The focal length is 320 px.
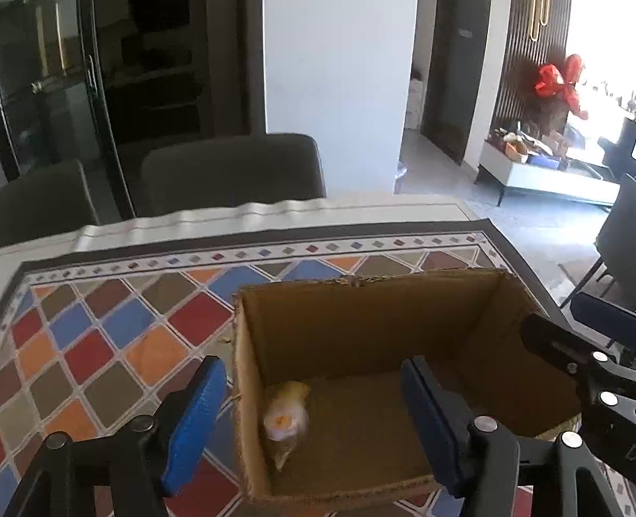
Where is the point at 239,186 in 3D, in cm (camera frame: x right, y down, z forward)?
(-15.3, -14.1, 60.3)

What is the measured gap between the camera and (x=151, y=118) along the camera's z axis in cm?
268.7

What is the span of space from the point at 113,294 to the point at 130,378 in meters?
0.16

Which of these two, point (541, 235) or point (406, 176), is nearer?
point (541, 235)

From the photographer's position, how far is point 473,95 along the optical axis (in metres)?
2.31

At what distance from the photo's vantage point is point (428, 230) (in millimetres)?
551

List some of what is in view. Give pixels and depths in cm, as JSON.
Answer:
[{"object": "blurred white snack bag", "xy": [285, 418], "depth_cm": 25.3}, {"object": "open cardboard box", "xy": [368, 300], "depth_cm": 24.1}, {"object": "tablecloth", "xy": [108, 341], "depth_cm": 34.5}]

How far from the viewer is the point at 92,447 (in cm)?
6.1

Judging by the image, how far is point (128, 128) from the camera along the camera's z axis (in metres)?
2.67

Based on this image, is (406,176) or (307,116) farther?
(406,176)

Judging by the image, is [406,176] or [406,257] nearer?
[406,257]

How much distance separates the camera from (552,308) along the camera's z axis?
1.333ft

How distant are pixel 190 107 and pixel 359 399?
319.2 centimetres

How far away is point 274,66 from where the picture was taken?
1057 mm

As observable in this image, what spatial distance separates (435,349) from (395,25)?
1.25 m

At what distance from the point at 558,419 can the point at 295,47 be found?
50.52 inches

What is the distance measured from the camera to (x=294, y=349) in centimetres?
27.1

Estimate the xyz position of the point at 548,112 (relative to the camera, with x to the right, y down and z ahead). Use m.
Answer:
(1.865, -1.218, 1.892)
